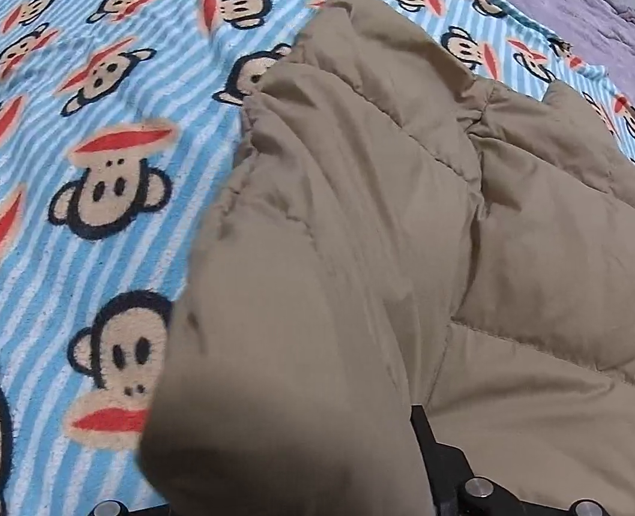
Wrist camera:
Question: Tell me which of the jacket at (463, 242) and pixel (159, 60) is more distant from the lens. Return JSON.
Answer: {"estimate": "pixel (159, 60)"}

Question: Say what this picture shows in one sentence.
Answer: The picture shows a tan padded garment spread on a colourful printed fabric, with parts of a black gripper at the bottom edge.

Question: Distance of pixel (412, 353) from the lens? In mm, please. Return JSON.
Answer: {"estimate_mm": 114}

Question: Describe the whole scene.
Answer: A tan quilted, padded garment lies on a blue and white striped fabric printed with cartoon monkey faces. Black gripper parts with round metal fasteners show along the bottom edge, and a purple surface is visible in the top right corner.

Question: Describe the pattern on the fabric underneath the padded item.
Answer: It has blue and white stripes with cartoon monkey faces that have wide red mouths.

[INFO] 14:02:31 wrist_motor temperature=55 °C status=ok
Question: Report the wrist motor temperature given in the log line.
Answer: The wrist motor temperature is 55 °C.

